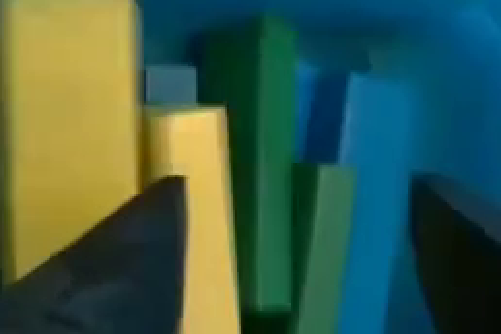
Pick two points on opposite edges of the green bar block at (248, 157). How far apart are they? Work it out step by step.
Physical size ≈ 6.9 cm
Edges: (248, 24), (248, 309)
Size in pixels = 309 - 24 = 285 px
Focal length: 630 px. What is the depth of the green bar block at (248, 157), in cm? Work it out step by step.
Distance from the camera = focal length * physical size / size in pixels = 630 * 6.9 / 285 = 15.3 cm
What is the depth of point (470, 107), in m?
0.20
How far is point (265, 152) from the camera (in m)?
0.15
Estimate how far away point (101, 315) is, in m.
0.06
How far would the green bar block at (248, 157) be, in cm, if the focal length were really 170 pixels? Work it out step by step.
Distance from the camera = focal length * physical size / size in pixels = 170 * 6.9 / 285 = 4.1 cm
